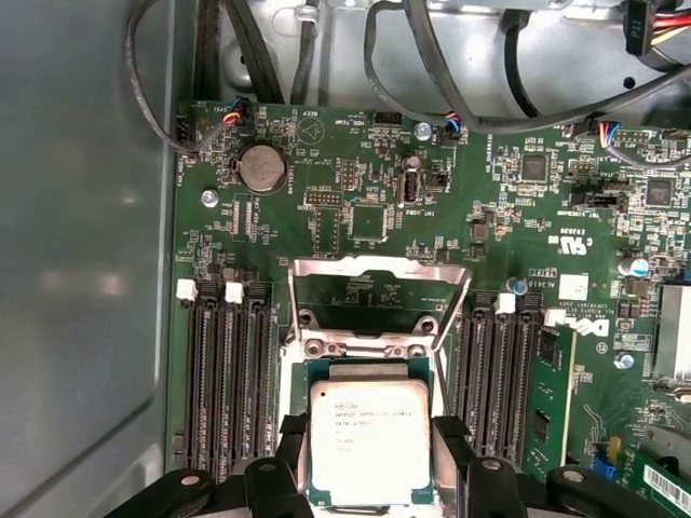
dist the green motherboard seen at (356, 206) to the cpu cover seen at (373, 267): 2.8 centimetres
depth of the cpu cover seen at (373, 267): 19.0 centimetres
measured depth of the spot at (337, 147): 19.3 centimetres
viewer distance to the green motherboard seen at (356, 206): 19.4 centimetres
